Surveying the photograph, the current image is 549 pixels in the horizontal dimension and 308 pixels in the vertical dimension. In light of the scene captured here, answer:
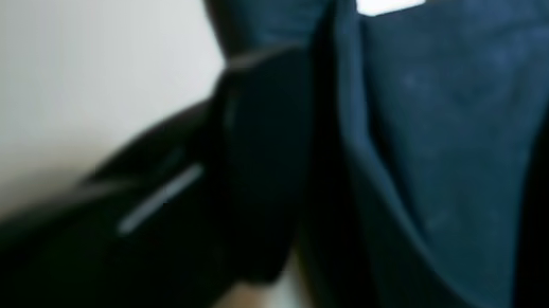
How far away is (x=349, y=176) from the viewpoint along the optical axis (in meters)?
0.17

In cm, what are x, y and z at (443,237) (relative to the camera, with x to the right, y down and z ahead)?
(5.0, 2.6, 16.9)

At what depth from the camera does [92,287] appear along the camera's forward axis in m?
0.07

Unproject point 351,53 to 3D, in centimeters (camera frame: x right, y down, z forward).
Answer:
(2.1, -2.8, 16.3)

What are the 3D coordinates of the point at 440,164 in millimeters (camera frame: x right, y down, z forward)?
(49, 4, 169)

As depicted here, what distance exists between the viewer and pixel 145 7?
0.574 ft

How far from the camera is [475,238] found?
17.1 cm

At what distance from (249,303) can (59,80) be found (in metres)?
0.08

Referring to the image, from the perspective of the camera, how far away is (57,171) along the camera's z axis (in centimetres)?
16.6

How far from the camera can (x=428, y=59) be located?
0.17m

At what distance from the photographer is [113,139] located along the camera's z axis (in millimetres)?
170

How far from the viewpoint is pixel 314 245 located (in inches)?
6.78

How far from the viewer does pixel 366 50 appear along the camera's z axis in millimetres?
166

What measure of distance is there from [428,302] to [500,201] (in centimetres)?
3.8
